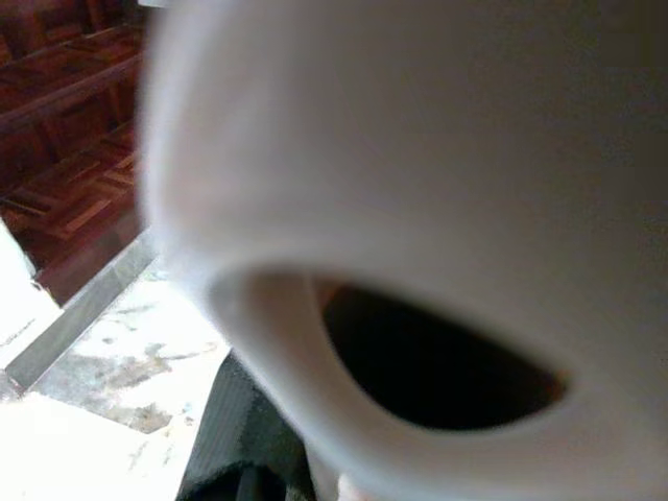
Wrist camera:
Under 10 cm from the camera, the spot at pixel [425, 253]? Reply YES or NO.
YES
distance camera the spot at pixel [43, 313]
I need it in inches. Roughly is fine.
~32 in
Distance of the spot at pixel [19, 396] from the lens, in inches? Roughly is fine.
~32 in
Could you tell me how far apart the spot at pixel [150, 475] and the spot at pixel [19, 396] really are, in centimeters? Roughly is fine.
~32 cm
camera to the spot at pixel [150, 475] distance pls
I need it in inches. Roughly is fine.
~29 in
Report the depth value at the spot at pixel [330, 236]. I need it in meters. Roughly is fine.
~0.06 m
